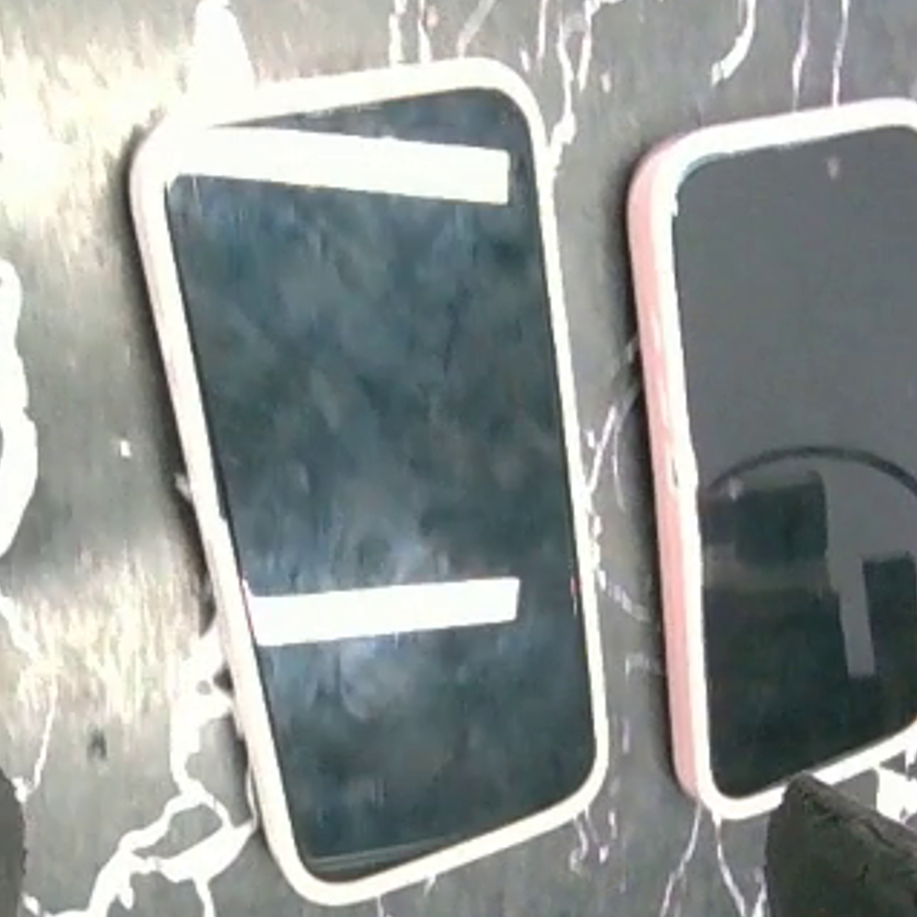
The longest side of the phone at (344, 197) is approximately fifteen centimetres.
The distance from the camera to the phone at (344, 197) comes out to twenty-one centimetres.
